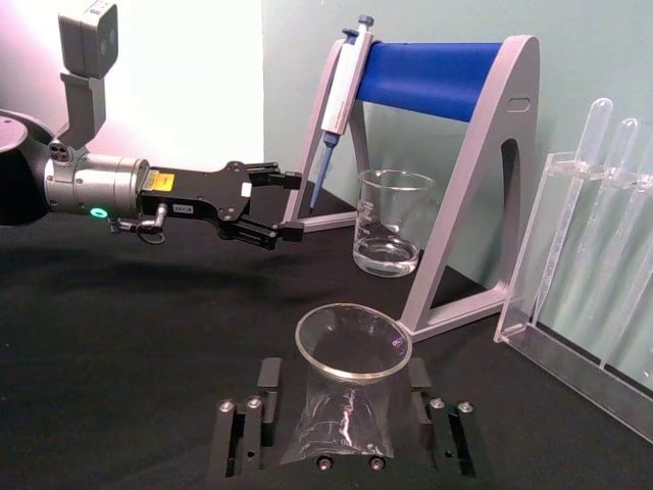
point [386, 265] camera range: 19.4 inches
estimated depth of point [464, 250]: 20.3 inches
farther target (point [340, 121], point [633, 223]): Point [340, 121]
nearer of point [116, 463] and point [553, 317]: Point [116, 463]
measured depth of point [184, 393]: 12.4 inches
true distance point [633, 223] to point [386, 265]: 9.7 inches
